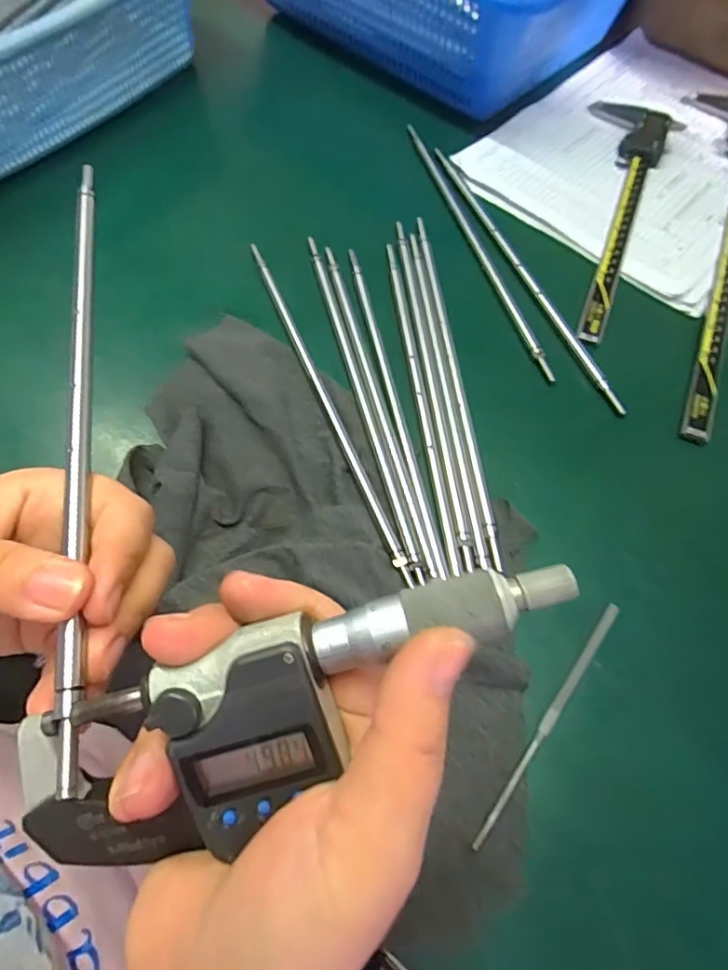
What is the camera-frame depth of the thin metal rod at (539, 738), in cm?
26.5
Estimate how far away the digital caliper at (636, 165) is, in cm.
42.9
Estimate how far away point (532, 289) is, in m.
0.397
